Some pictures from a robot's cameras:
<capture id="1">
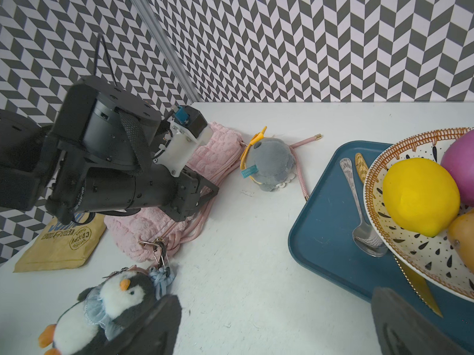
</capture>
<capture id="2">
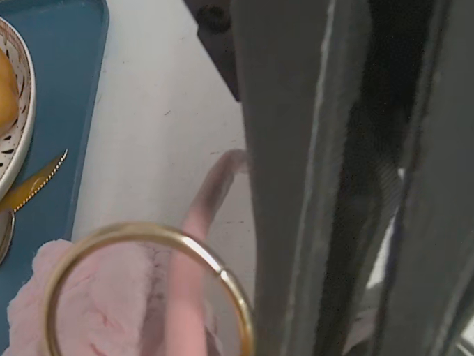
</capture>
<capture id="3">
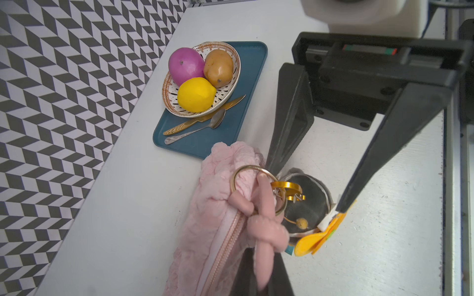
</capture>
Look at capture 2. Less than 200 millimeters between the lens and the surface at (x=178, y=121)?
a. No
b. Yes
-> a. No
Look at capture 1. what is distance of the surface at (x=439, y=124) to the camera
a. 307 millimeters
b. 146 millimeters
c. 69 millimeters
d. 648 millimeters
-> a. 307 millimeters
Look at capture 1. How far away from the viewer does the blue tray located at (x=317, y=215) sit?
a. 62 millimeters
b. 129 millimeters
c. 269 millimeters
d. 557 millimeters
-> c. 269 millimeters
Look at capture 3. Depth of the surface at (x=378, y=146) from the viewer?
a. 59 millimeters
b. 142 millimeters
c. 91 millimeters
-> c. 91 millimeters
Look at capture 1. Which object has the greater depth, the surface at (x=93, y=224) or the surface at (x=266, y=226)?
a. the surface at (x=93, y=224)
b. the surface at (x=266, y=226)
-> a. the surface at (x=93, y=224)
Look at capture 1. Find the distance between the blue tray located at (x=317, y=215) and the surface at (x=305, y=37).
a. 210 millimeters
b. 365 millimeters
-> b. 365 millimeters
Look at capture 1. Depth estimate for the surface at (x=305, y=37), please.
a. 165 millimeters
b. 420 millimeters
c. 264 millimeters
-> b. 420 millimeters
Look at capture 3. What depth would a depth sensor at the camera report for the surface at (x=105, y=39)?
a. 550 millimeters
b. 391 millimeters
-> b. 391 millimeters
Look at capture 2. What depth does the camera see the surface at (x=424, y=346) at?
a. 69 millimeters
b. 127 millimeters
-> a. 69 millimeters
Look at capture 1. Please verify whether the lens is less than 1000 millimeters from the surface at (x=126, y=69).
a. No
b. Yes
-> b. Yes
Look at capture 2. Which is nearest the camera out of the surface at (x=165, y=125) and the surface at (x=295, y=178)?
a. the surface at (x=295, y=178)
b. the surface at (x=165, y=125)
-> a. the surface at (x=295, y=178)
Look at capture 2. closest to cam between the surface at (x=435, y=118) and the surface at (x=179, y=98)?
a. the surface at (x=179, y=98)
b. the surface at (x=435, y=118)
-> b. the surface at (x=435, y=118)
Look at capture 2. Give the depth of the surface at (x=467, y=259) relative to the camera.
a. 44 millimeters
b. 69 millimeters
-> b. 69 millimeters
